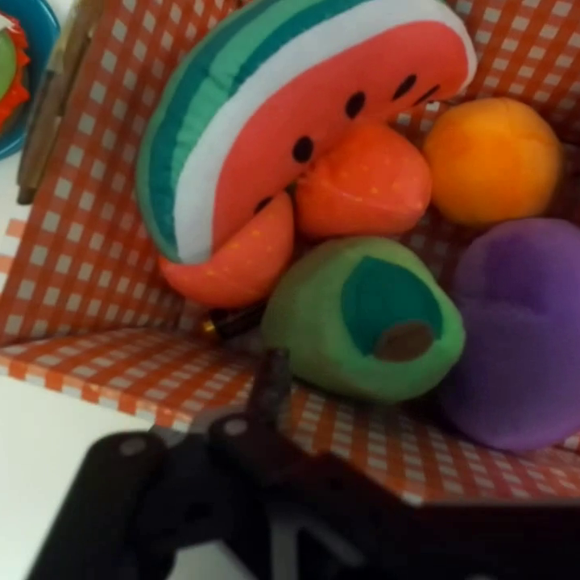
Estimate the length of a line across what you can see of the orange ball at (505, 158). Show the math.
Real span ≈ 5.0 cm
Opposite edges: (430, 173), (562, 148)
Span in the image = √((562 - 430)² + (173 - 148)²) = 134 px
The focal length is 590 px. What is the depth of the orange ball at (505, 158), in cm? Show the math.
Depth = focal length × real span / span in the image = 590 × 5.0 / 134 = 22.0 cm
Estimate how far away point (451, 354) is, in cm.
17.5
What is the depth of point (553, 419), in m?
0.19
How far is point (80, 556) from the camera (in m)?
0.08
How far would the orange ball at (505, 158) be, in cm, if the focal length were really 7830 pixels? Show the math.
Depth = focal length × real span / span in the image = 7830 × 5.0 / 134 = 292.2 cm
